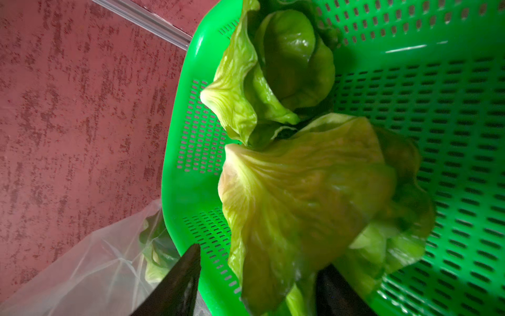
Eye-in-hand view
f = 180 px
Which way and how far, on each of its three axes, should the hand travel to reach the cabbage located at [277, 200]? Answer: 1.2 cm to the right, 3.7 cm up and 0.2 cm back
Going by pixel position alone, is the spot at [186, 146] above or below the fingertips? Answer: above
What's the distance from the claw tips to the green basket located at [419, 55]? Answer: 18.5 cm
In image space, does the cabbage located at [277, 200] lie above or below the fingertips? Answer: above
